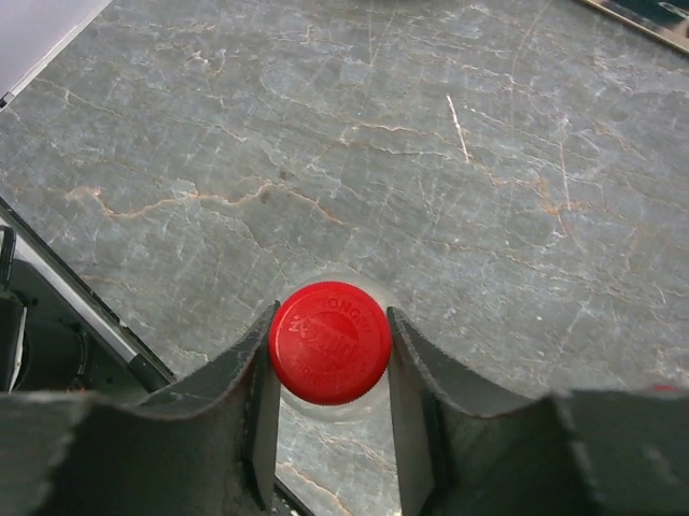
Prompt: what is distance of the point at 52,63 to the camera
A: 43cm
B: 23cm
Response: A

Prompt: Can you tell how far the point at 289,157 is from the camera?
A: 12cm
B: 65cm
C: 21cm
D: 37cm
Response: D

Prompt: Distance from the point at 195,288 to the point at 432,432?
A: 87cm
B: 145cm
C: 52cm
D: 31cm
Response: D

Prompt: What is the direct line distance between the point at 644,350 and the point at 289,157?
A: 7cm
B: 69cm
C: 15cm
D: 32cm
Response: D

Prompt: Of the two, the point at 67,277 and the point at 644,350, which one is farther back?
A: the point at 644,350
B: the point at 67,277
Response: B

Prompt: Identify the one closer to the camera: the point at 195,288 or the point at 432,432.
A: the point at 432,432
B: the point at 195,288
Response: A

